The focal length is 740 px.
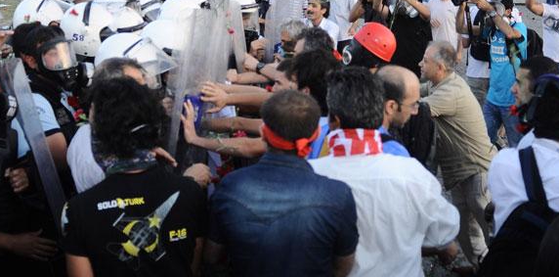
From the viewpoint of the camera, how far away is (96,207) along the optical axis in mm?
2748

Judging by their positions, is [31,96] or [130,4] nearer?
[31,96]

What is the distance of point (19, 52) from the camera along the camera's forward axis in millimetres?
4527

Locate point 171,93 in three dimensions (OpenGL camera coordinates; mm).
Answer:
(-621, 258, -4199)

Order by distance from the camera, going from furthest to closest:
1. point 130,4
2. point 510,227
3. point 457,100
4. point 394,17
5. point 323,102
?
point 394,17
point 130,4
point 457,100
point 323,102
point 510,227

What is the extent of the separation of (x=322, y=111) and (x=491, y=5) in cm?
375

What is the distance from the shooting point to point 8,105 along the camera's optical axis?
11.4ft

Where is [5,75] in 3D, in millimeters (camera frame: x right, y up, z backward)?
(-1306, 298, -3436)

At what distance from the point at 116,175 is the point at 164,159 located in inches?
27.8

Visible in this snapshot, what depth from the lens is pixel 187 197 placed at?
289 cm

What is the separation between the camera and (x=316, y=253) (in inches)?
110

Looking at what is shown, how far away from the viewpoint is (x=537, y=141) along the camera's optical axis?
3287mm

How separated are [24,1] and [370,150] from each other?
463 cm

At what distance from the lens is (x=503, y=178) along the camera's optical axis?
10.7ft

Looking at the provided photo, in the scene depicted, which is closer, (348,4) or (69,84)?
(69,84)

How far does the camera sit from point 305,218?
273 centimetres

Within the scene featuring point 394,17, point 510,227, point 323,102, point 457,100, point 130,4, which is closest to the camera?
point 510,227

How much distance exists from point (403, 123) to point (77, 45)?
110 inches

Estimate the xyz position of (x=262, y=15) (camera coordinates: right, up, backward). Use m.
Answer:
(-0.26, 1.84, -10.97)

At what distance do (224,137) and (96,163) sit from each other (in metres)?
1.14

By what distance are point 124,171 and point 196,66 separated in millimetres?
1605

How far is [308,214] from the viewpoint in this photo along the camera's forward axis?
273 cm

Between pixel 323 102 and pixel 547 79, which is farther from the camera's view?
pixel 323 102
